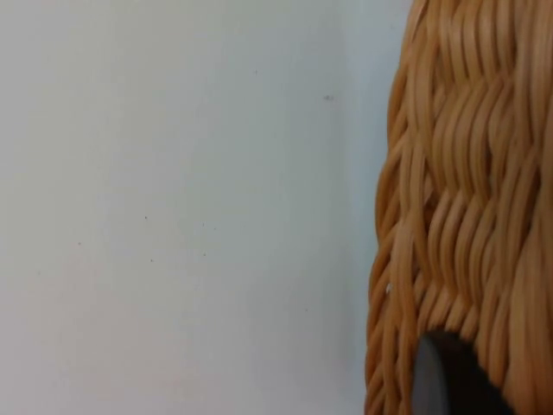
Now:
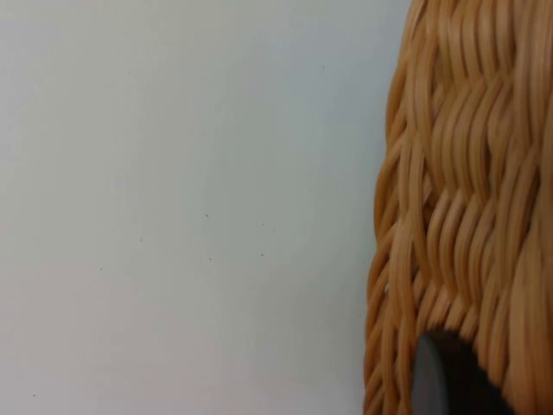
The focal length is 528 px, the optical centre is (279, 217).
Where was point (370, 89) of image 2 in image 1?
[306, 89]
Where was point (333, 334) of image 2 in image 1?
[283, 326]
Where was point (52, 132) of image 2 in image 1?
out of view
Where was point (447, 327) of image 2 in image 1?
on the gripper
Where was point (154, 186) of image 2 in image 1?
[93, 187]
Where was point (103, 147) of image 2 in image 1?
[40, 150]
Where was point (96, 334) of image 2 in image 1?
[40, 335]
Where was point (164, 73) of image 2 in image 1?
[99, 78]
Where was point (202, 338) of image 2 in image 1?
[150, 335]
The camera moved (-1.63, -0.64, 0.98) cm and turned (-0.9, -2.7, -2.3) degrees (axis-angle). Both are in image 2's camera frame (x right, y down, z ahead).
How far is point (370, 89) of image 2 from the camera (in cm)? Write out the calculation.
Same point in image 1: (306, 89)
Lens distortion: small
Corrected for the turn = (306, 89) rotated by (0.9, 2.7, 2.3) degrees = (337, 81)
Disparity in x = 337 − 370 = -33 px
Pixels from centre = 337 − 279 = 58 px
Depth = (focal length × move right − pixels from centre × move ahead) ÷ disparity = (528 × (-1.63) − 58 × 0.98) ÷ (-33) = (-860.64 − 56.84) ÷ (-33) = -917.48 ÷ (-33) = 27.8 cm
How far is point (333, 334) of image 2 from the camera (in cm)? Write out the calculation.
Same point in image 1: (283, 326)
Lens distortion: small
Corrected for the turn = (283, 326) rotated by (0.9, 2.7, 2.3) degrees = (304, 318)
Disparity in x = 304 − 333 = -29 px
Pixels from centre = 304 − 279 = 25 px
Depth = (focal length × move right − pixels from centre × move ahead) ÷ disparity = (528 × (-1.63) − 25 × 0.98) ÷ (-29) = (-860.64 − 24.5) ÷ (-29) = -885.14 ÷ (-29) = 30.5 cm
